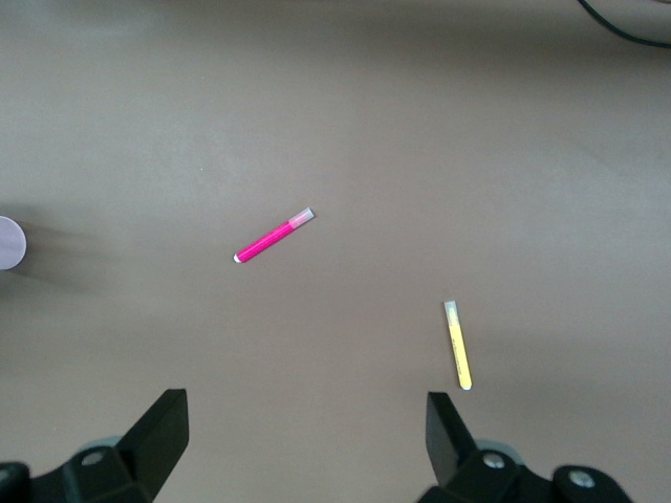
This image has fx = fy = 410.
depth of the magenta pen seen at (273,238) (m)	0.600
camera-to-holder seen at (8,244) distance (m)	0.605
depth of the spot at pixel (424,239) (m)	0.595
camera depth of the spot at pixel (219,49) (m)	0.597
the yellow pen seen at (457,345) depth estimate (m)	0.595
